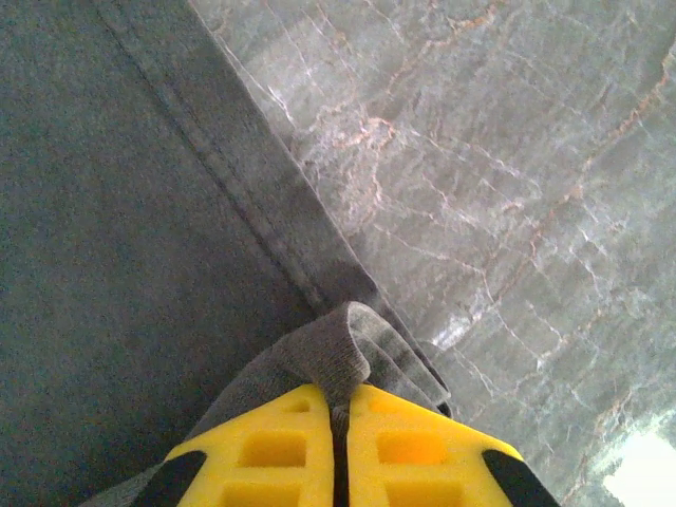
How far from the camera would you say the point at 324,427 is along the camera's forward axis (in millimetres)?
71

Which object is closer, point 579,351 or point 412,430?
point 412,430

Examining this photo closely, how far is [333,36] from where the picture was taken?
123 millimetres

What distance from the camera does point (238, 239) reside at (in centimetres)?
12.9

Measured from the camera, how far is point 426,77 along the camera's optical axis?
12.9 centimetres

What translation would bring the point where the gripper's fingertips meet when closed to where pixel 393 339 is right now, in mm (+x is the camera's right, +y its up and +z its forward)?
(15, 9, 27)

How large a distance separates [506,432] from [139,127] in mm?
166

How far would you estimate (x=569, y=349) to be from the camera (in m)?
0.153

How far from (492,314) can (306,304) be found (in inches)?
2.63

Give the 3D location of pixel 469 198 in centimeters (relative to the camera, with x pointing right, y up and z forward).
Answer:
(4.2, 1.7, 13.8)

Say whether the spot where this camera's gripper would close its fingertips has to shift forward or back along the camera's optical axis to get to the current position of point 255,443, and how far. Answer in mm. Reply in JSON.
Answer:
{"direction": "back", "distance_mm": 24}

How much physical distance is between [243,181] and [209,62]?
0.116ft

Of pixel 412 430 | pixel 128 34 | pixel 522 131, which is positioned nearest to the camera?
pixel 412 430

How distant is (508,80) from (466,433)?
0.364 ft

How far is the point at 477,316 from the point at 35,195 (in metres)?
0.146

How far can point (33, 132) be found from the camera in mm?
117

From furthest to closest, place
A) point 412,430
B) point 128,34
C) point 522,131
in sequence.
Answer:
point 522,131
point 128,34
point 412,430

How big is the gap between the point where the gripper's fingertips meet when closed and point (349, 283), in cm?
4.4

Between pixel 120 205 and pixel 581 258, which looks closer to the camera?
pixel 120 205

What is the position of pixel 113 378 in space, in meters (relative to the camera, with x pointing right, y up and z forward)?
(-0.074, -0.041, 0.132)

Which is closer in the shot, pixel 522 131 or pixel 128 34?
pixel 128 34

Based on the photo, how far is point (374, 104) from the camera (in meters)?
0.128

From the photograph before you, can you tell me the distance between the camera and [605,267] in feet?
0.488

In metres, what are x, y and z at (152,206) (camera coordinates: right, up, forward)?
(-0.058, 0.013, 0.125)

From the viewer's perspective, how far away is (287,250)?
0.130 meters

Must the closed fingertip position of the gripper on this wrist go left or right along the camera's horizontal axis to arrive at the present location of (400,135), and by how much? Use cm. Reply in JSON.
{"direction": "right", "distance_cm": 1.8}

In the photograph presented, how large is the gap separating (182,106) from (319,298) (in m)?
0.071
